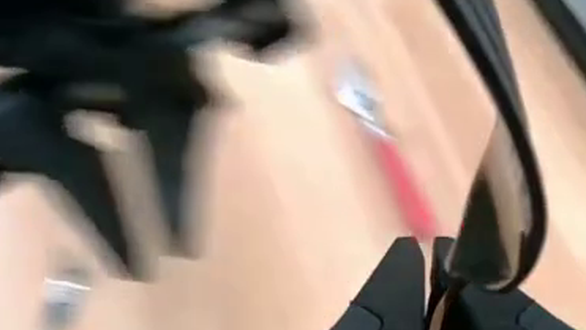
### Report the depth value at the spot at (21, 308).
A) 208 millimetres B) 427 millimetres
B)

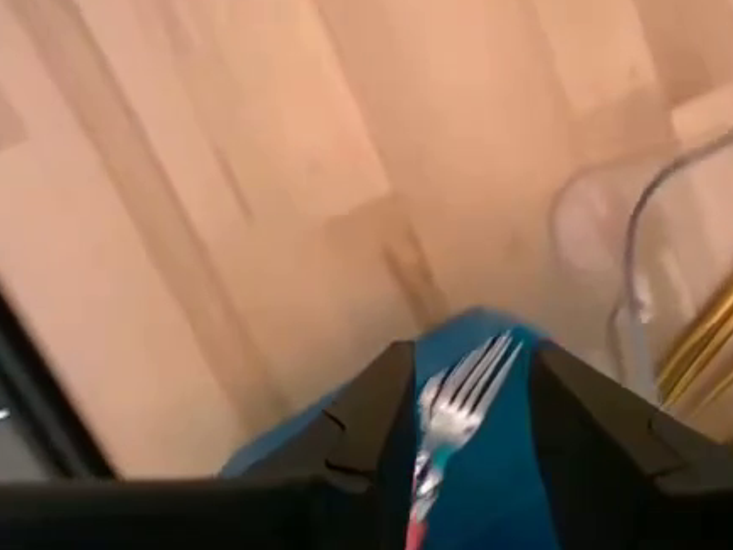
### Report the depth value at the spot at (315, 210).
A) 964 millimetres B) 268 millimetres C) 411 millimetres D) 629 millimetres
B)

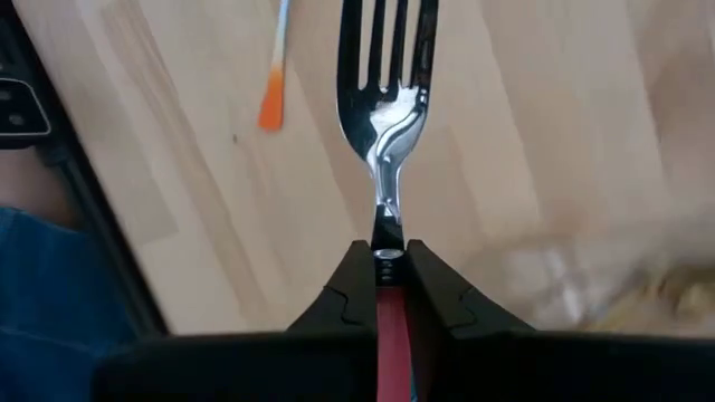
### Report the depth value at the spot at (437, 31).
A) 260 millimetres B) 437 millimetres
A)

